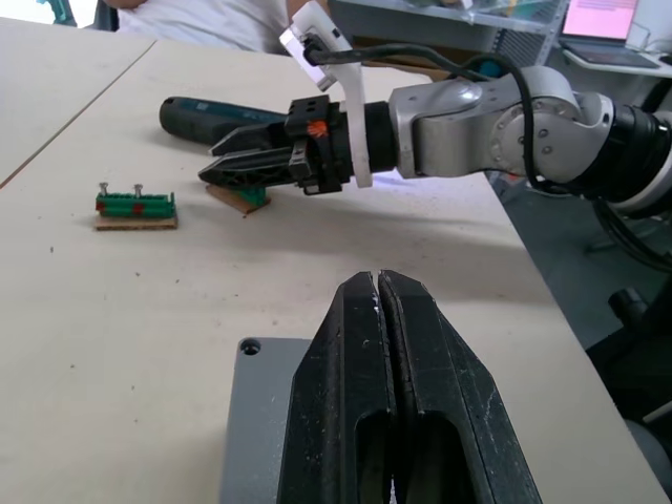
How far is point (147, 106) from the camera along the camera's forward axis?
409 mm

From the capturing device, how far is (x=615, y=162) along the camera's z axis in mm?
267

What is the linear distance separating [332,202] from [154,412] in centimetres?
19.3

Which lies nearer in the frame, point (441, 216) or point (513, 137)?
point (513, 137)

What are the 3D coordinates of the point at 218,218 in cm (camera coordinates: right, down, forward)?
(-8.2, -2.1, 28.7)

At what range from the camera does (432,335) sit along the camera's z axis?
6.9 cm

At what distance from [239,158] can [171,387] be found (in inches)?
6.50

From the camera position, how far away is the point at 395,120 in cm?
26.9

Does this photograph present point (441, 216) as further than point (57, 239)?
Yes

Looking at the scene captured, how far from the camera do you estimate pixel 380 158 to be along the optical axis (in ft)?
0.918

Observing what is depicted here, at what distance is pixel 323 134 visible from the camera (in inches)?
10.61

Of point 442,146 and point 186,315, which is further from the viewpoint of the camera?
point 442,146

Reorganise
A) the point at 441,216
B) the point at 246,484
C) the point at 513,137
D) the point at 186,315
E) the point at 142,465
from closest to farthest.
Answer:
the point at 246,484
the point at 142,465
the point at 186,315
the point at 513,137
the point at 441,216

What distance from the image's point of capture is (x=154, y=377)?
0.623 ft

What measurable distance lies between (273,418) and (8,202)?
10.00 inches

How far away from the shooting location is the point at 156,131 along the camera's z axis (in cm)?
37.2

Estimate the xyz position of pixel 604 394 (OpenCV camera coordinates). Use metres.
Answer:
(0.145, 0.078, 0.220)

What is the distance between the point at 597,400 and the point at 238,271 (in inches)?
8.35

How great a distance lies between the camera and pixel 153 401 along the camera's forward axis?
0.181 metres

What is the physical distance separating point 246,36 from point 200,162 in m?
0.702

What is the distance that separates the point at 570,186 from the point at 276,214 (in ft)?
0.679

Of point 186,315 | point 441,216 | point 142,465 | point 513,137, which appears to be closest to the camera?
point 142,465

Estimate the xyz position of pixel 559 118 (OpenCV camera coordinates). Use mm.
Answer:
(136, -80, 251)
